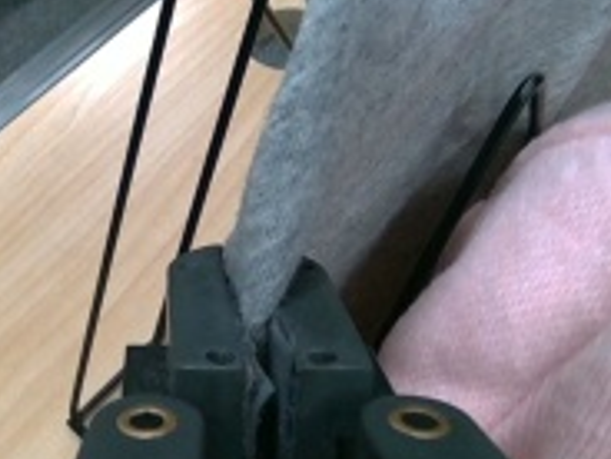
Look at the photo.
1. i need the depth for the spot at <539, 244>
Somewhere near 13.4 centimetres.
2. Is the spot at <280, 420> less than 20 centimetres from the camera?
Yes.
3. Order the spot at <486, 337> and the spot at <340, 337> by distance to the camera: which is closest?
The spot at <340, 337> is the nearer one.
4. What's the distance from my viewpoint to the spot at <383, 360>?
Around 14.2 centimetres.
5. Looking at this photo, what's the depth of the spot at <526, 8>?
Approximately 13.7 centimetres.
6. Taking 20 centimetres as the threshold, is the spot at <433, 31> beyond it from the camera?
No.
